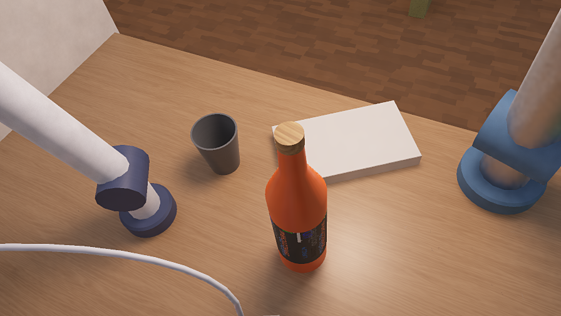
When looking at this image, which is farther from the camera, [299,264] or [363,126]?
[363,126]

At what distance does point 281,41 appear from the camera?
6.957ft

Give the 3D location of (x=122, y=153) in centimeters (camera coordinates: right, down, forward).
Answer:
(-23.3, -0.6, 58.1)

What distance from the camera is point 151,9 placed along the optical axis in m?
2.401

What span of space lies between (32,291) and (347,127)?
1.959 feet

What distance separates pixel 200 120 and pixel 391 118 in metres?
0.350

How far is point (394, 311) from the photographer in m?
0.566

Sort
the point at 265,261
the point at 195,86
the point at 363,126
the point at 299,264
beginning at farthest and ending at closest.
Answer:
the point at 195,86
the point at 363,126
the point at 265,261
the point at 299,264

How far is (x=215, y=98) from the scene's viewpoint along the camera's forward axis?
842 millimetres

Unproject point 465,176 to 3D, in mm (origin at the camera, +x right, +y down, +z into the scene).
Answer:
(302, 30, 643)

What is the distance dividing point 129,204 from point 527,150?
56.5cm

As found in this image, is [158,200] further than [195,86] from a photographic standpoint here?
No

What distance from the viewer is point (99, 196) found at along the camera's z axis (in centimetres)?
55.9

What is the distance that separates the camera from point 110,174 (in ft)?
1.794

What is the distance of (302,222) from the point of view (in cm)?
46.6

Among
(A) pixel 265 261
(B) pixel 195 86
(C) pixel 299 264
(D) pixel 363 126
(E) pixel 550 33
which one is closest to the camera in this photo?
(E) pixel 550 33

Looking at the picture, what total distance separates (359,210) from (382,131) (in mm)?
156

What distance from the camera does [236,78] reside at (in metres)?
0.872

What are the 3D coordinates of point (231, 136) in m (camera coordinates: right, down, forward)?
(-0.088, -0.039, 0.715)

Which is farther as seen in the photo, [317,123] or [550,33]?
[317,123]

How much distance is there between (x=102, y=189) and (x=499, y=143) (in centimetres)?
55.8

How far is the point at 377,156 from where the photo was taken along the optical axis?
0.687 meters

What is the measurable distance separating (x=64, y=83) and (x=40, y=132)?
52.5cm
